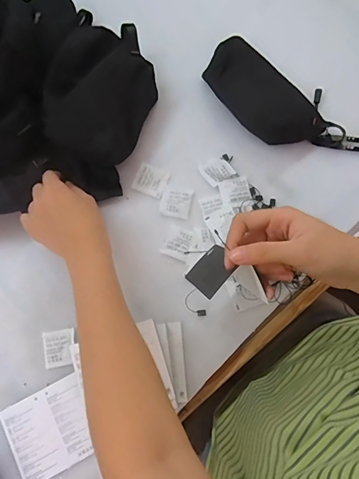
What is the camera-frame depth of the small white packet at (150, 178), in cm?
51.6
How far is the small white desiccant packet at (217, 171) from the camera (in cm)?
51.5
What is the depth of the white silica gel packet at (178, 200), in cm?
50.8
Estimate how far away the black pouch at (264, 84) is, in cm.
53.5
